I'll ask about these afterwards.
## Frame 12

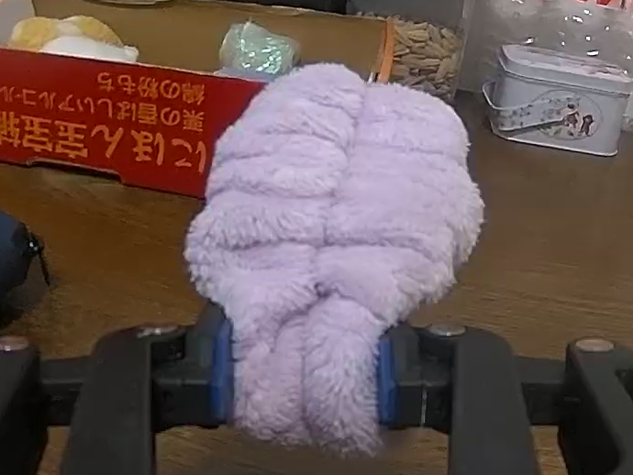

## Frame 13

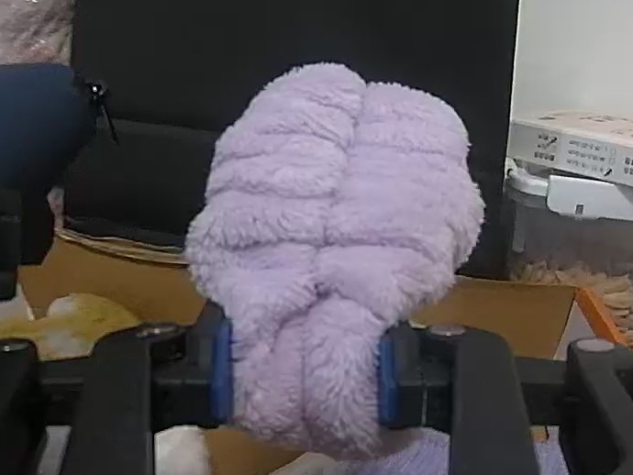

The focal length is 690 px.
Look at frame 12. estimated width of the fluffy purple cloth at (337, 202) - 50mm
